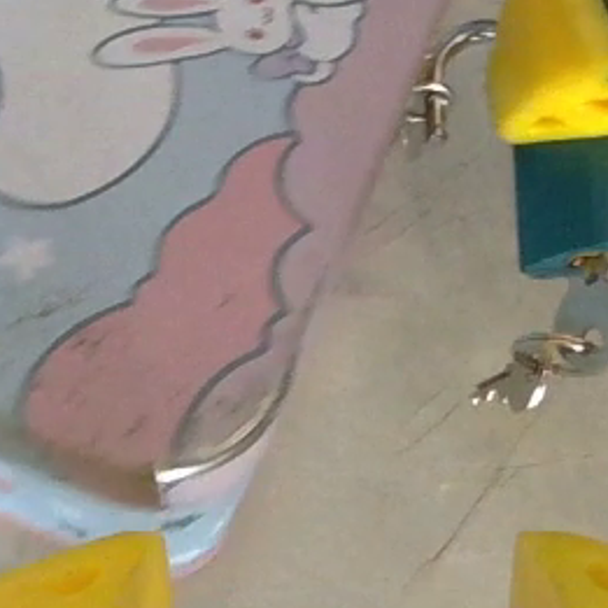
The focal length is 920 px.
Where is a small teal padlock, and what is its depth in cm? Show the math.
Pixel: (592, 206)
Opposite edges: (586, 138), (598, 254)
Apparent size = √((598 − 586)² + (254 − 138)²) = 117 px
Real size ≈ 1.8 cm
Depth = focal length × real size ÷ apparent size = 920 × 1.8 ÷ 117 = 14.2 cm
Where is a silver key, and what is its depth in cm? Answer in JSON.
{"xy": [597, 320], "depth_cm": 14.0}
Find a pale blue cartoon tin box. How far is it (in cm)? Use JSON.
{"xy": [24, 24], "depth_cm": 12.1}
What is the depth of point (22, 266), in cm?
10.5
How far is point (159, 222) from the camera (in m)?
0.11
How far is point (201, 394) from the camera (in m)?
0.10
